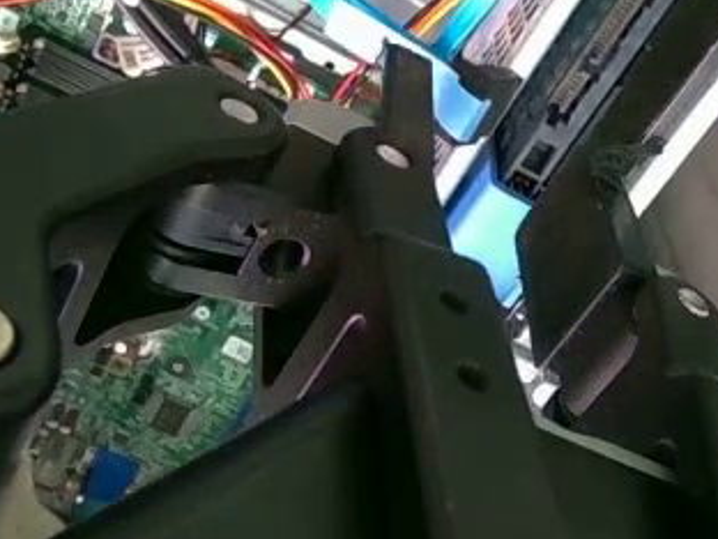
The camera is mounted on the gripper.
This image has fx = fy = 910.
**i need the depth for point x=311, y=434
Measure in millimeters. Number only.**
78

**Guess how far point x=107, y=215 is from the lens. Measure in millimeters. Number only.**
90

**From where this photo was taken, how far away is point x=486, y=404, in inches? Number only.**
3.1

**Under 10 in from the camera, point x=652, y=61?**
yes

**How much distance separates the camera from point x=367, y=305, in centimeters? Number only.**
9.2

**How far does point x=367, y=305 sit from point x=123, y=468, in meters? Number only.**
0.400

